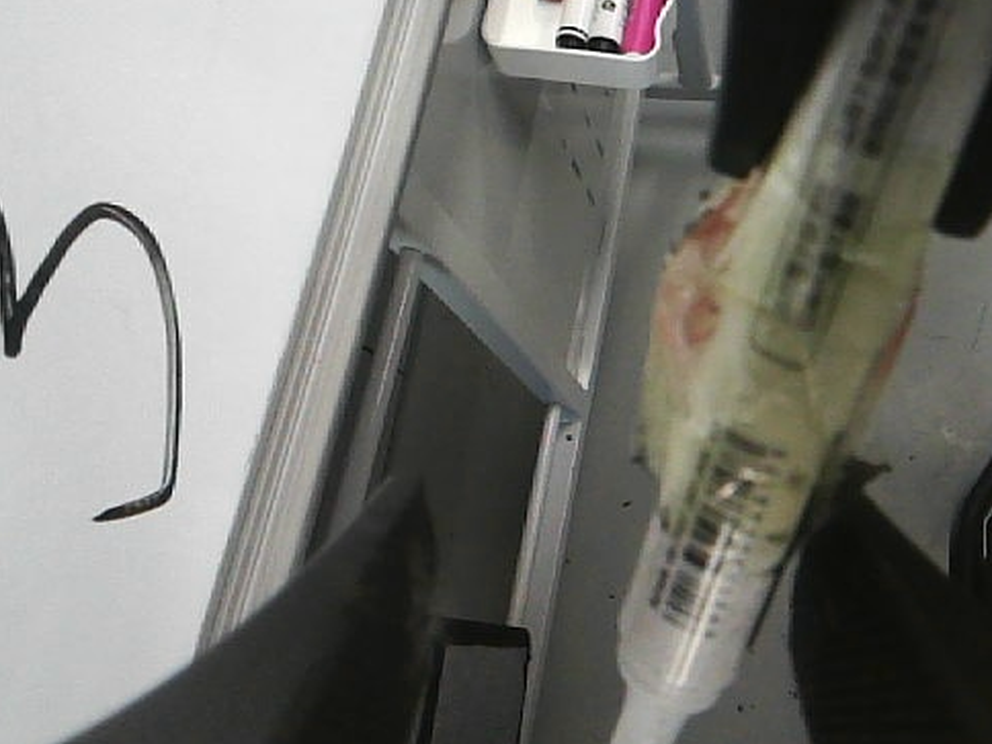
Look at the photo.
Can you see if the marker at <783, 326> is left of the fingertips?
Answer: no
